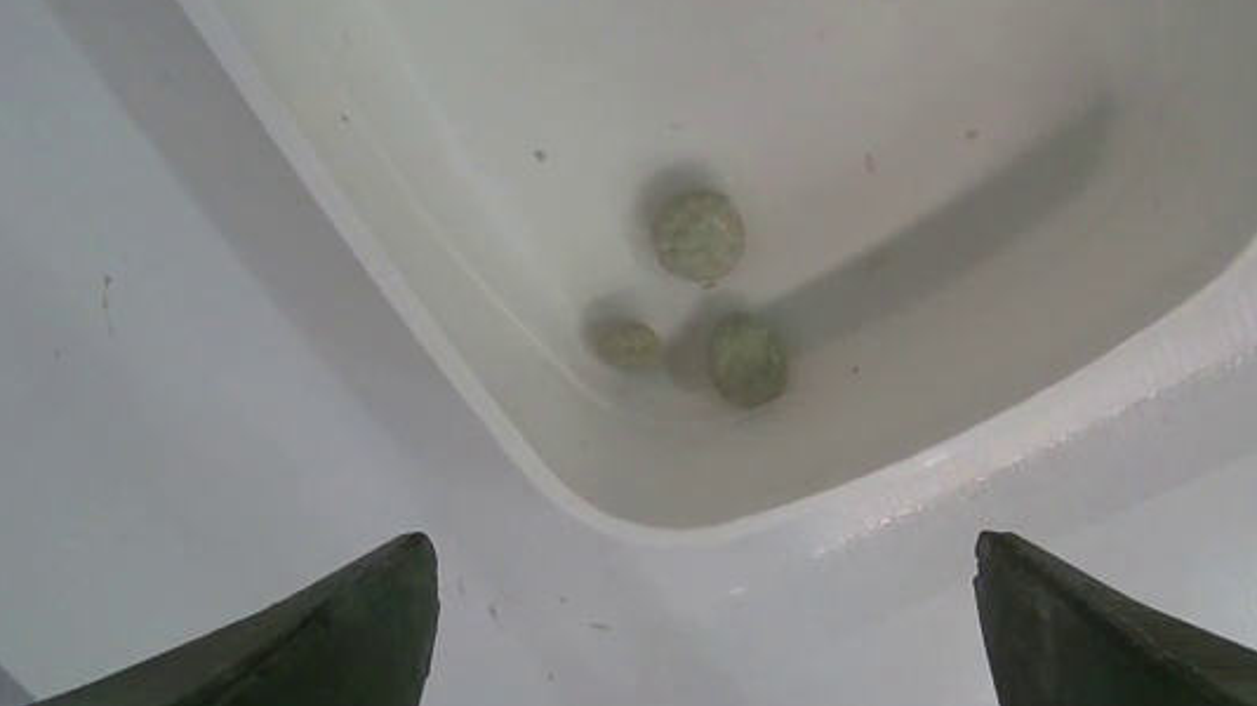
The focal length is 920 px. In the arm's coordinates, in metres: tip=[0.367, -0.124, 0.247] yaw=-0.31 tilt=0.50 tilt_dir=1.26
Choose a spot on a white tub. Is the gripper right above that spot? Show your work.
White tub: at (1001, 109)
Where the gripper would land: (711, 281)
Error right in the image ≈ 0.107 m
Error up in the image ≈ 0.062 m
Image right, in the arm's axes = (cos(yaw), sin(yaw)) = (cos(-0.31), sin(-0.31)) = (0.952, -0.305)
Image up, in the arm's axes = (-sin(yaw), cos(yaw)) = (0.305, 0.952)
Move = error right · image right + error up · image up = 0.107 · (0.952, -0.305) + 0.062 · (0.305, 0.952) = (0.121, 0.026) m
Target = tip + move = (0.367, -0.124) + (0.121, 0.026) = (0.488, -0.098) m
Distance to move = √(0.121² + 0.026²) = 0.124 m
Lined up (within 0.02 m)? 0.124 ≥ 0.02, so no
